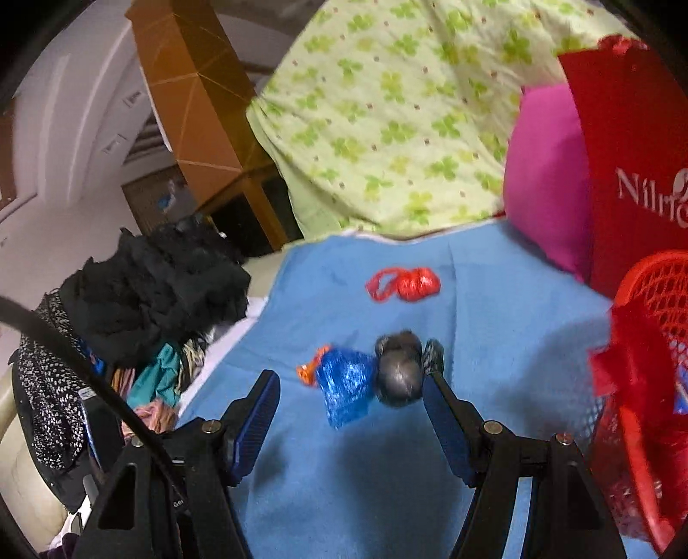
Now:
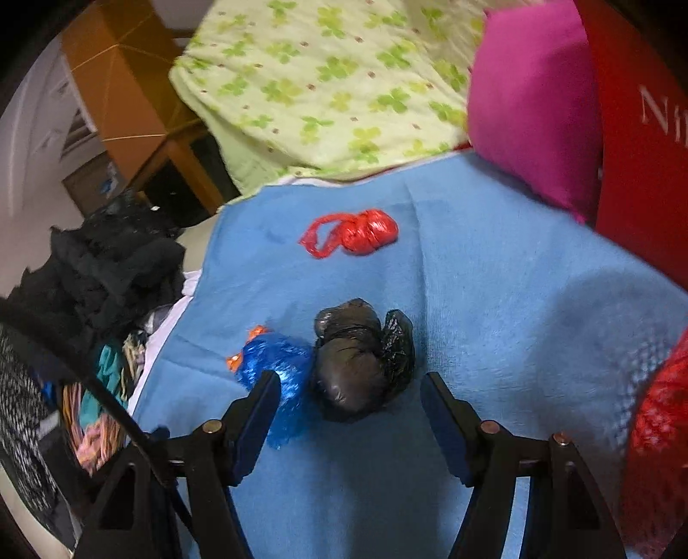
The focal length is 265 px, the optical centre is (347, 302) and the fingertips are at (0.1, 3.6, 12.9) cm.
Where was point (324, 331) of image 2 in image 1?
[382, 349]
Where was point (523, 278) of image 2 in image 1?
[526, 322]
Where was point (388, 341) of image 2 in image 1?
[426, 360]
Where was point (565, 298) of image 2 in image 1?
[555, 337]
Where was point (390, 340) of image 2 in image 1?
[428, 359]
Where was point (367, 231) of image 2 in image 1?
[417, 284]
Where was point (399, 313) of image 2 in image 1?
[436, 341]
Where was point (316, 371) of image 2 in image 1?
[376, 373]
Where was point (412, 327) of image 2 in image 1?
[444, 352]
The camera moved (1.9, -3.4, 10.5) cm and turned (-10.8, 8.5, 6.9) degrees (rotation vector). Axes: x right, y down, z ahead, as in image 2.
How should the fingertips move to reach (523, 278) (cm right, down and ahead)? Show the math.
Same point in image 1: (526, 322)
Lens distortion: too large to triangulate
Depth by eye: about 21.5 cm
Right of the camera: about 17.0 cm
Down from the camera: about -2.3 cm
From the fingertips = (right, down, depth) - fingertips = (17.0, -2.3, 21.5) - (0.1, 3.6, 12.9) = (16.9, -5.9, 8.6) cm
Between the fingers? no
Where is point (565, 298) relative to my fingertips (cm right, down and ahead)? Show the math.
Same point in image 1: (555, 337)
Lens distortion: too large to triangulate
Depth by eye: about 18.0 cm
Right of the camera: about 19.8 cm
Down from the camera: about -0.3 cm
From the fingertips = (right, down, depth) - fingertips = (19.8, -0.3, 18.0) - (0.1, 3.6, 12.9) = (19.7, -3.9, 5.1) cm
Between the fingers? no
